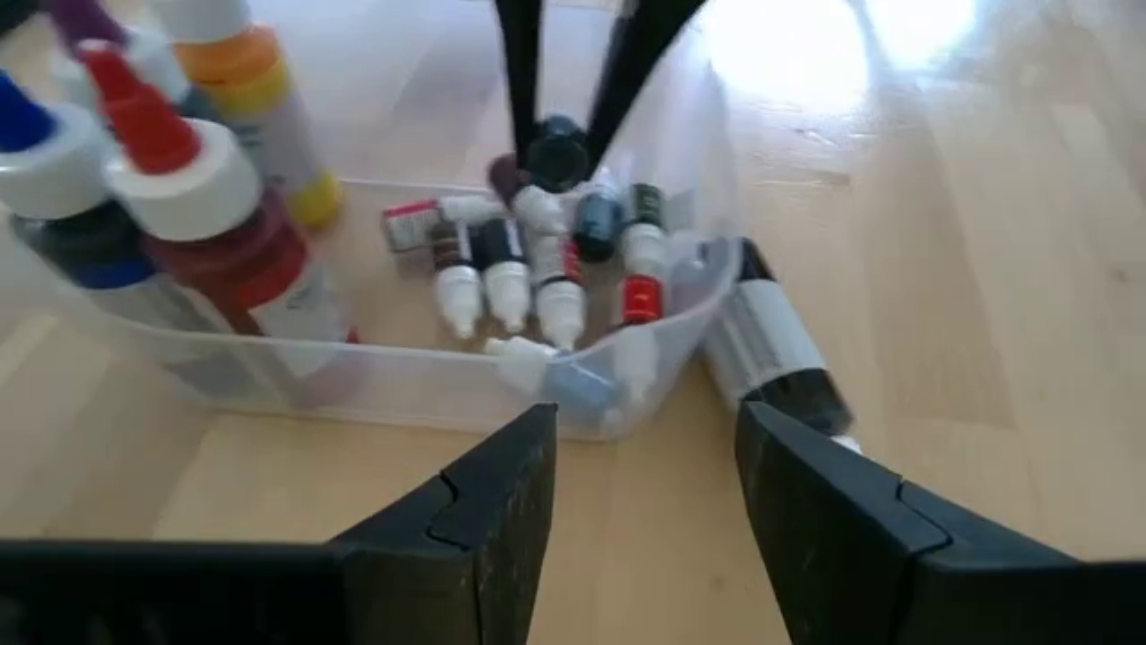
Would the tiny bottle at (507, 271) make it through a 4 cm-wide passage?
yes

What's the actual width across the small bottle at (459, 278)? Reply in plain English.
About 1.6 cm across.

Calculate the distance from the small bottle at (459, 278) to the tiny bottle at (507, 271). Reply in plain English.
That's roughly 1.8 cm.

